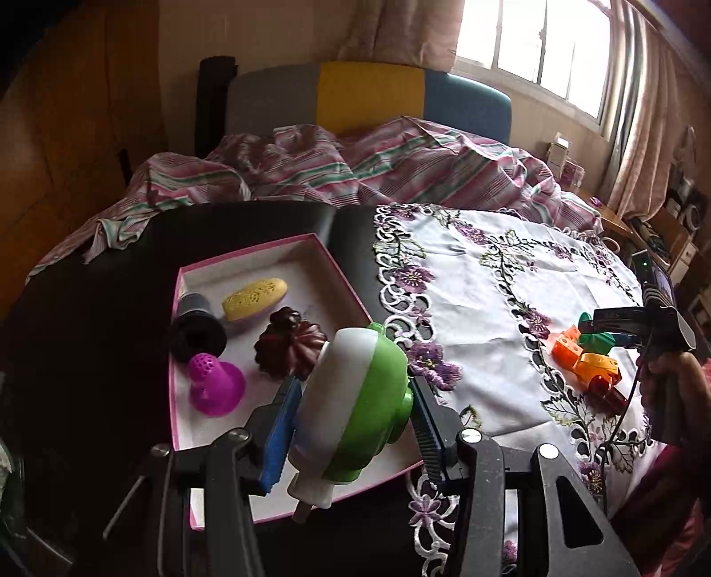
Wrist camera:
Where along the depth axis is the magenta perforated cone, counting from the camera in cm?
=> 19.9 cm
What's the camera's distance to the surface at (250, 225) in cm?
=> 43.4 cm
At which pixel can you see a striped bedspread, and how far away, in cm?
=> (355, 164), 66.8 cm
Which is more close to camera, the surface at (575, 291) or the surface at (514, 433)?
=> the surface at (514, 433)
Which is nearer in depth, the dark brown flower mould or the surface at (119, 317)?
=> the dark brown flower mould
Point to the pink box.
=> (249, 257)
